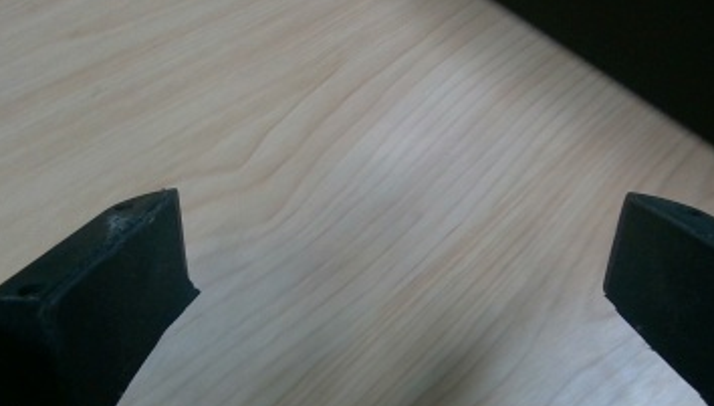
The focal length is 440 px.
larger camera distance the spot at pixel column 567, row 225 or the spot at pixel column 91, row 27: The spot at pixel column 91, row 27.
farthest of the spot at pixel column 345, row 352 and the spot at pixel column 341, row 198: The spot at pixel column 341, row 198.
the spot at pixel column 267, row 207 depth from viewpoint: 15.4 centimetres.
